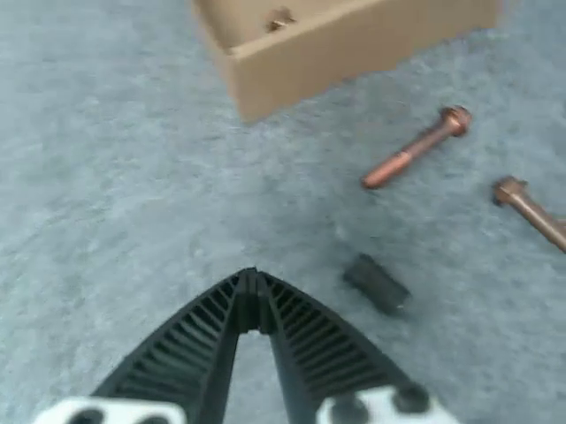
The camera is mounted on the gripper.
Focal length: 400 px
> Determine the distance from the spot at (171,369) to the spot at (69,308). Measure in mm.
183 millimeters
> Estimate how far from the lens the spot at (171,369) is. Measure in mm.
87 millimeters
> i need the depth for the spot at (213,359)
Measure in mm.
90 millimeters
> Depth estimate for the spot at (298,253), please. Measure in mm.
238 millimeters
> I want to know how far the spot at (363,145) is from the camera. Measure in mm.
257 millimeters
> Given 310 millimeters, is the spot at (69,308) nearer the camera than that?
yep
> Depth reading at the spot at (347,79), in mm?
268 millimeters
